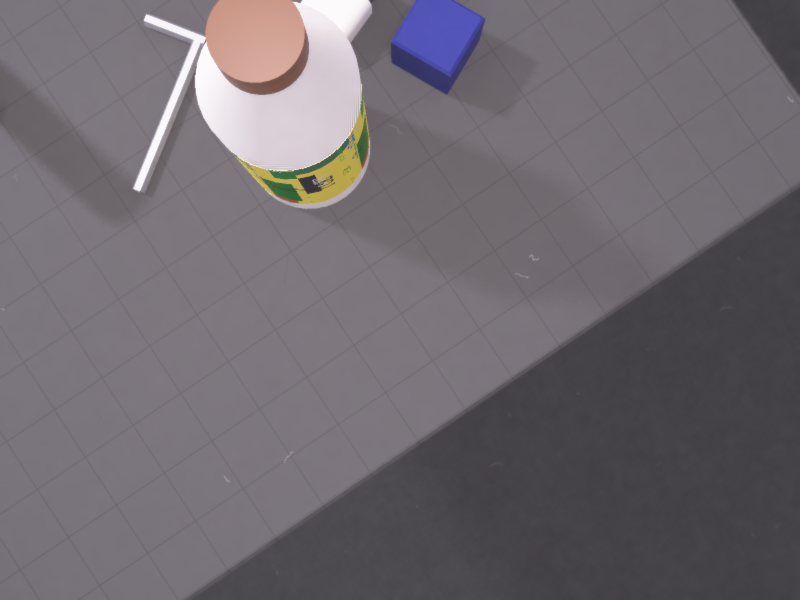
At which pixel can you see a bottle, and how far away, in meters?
(285,99), 0.280 meters

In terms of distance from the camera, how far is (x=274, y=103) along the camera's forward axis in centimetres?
28.0

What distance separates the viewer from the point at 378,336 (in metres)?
0.410

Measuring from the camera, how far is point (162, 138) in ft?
1.344

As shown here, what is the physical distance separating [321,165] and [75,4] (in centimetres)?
18.2

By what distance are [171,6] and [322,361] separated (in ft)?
0.615

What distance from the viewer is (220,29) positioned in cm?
26.0

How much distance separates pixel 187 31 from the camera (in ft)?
1.350

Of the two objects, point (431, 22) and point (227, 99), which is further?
point (431, 22)

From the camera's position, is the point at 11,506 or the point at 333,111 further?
the point at 11,506

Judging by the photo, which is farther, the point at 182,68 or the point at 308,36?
the point at 182,68

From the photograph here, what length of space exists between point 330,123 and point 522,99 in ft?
0.482

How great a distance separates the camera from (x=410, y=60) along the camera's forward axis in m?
0.395

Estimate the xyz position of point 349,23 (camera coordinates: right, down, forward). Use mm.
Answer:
(-23, -128, 399)

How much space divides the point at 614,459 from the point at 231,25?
0.971 metres

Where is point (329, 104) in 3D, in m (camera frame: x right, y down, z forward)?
(-0.024, -0.067, 0.294)

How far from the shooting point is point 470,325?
1.346ft

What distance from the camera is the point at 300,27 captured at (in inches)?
10.23
